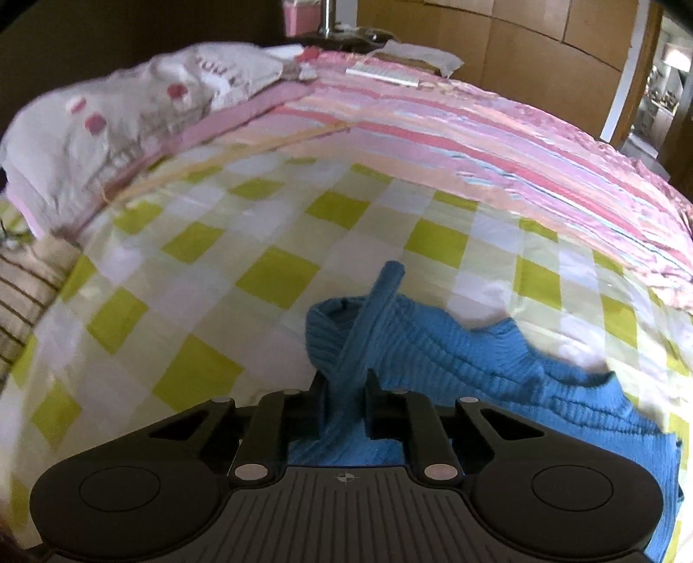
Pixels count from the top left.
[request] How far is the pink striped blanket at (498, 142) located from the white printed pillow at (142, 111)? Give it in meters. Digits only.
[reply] 0.651
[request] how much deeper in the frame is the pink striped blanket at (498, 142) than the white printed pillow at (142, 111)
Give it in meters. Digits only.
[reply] 0.161
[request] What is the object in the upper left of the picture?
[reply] It is a white pillow with a printed pattern.
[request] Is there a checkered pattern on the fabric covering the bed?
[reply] Yes, there is.
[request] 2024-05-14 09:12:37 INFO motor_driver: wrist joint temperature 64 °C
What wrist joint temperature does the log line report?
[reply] 64 °C
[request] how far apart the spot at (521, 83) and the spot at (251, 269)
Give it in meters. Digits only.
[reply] 2.097
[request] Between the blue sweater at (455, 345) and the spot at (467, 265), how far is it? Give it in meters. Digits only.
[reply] 0.121
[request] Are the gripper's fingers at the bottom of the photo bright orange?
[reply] No, the gripper's fingers are black.
